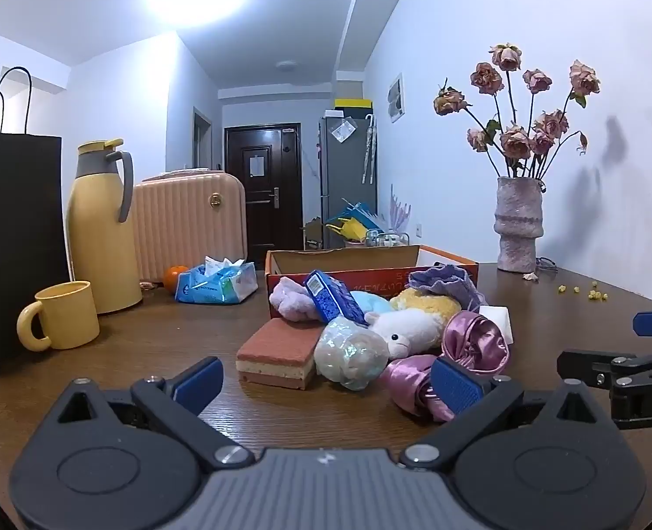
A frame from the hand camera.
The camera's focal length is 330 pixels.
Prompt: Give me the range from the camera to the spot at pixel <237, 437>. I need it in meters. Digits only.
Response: 0.21

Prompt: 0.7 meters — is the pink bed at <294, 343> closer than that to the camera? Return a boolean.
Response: Pink bed not found.

